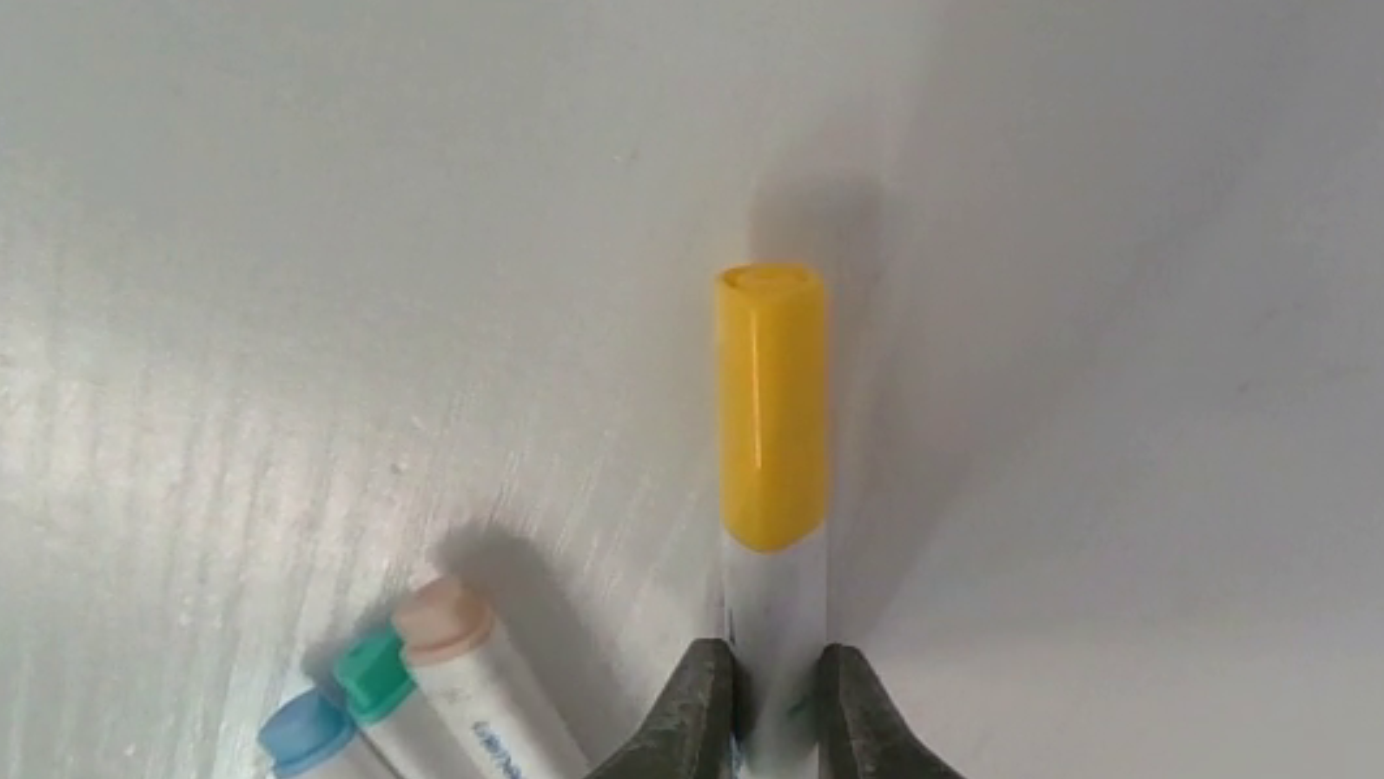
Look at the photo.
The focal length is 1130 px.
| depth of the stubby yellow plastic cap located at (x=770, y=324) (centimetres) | 11.7 |
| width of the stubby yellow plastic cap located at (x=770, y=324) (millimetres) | 12 |
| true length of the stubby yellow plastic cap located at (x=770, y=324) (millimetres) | 32 |
